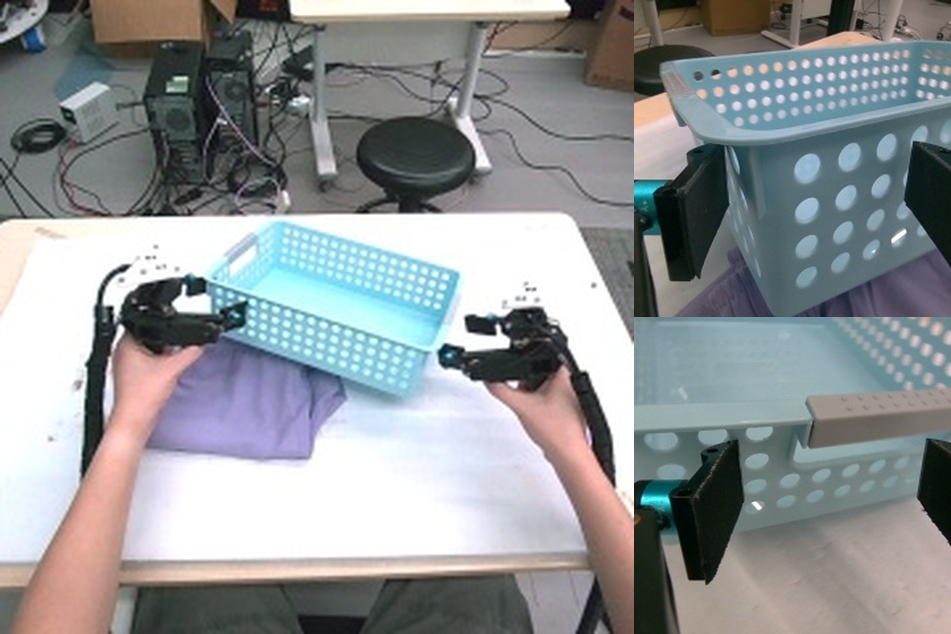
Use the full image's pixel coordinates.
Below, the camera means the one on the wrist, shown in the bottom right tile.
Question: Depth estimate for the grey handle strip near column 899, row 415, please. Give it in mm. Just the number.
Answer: 100

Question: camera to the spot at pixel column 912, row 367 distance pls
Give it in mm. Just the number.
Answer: 244

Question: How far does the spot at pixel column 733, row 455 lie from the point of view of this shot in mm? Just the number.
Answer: 99

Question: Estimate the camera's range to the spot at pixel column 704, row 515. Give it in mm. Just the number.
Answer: 76

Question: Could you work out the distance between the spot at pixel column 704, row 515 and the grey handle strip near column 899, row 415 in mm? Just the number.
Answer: 72

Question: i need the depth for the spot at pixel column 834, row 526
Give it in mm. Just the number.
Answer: 190

